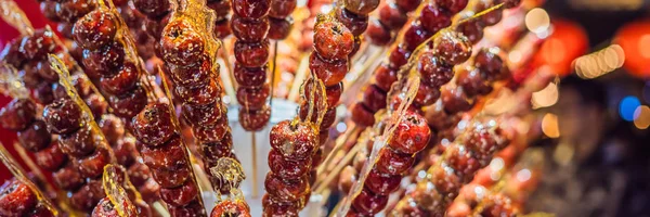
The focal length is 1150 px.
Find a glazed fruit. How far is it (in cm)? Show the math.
Position in the image: (95, 29)
Endpoints: (75, 38), (117, 21)
Span in pixels = √((117 − 75)² + (38 − 21)²) = 45 px
True span ≈ 3.1 cm
Distance from the camera = focal length × true span ÷ span in pixels = 1150 × 3.1 ÷ 45 = 79.2 cm
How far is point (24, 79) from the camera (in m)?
0.903
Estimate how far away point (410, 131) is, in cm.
77.0
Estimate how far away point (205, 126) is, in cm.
79.2
